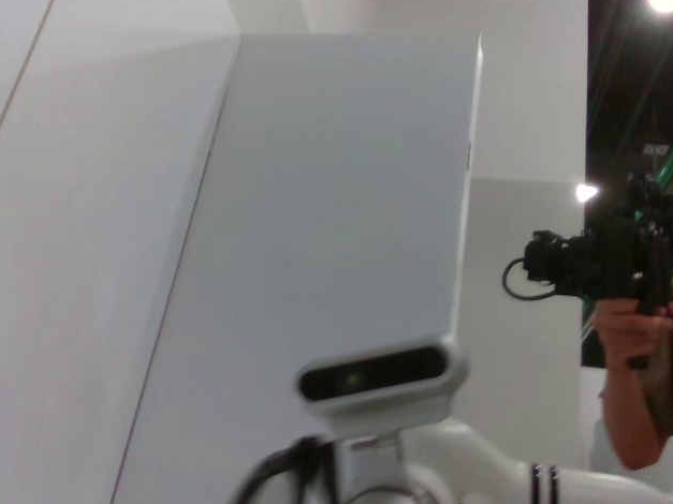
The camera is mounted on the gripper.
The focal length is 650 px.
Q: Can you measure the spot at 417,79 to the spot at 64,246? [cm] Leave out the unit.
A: 57.3
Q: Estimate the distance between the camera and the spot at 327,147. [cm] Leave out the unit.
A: 96.7
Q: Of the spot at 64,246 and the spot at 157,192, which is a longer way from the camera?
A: spot at 157,192
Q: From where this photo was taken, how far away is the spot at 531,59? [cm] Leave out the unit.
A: 224.7
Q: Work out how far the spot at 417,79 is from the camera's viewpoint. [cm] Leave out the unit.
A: 99.5
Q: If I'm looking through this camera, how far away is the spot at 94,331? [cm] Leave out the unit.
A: 73.6
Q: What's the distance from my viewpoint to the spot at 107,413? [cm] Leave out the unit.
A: 77.2
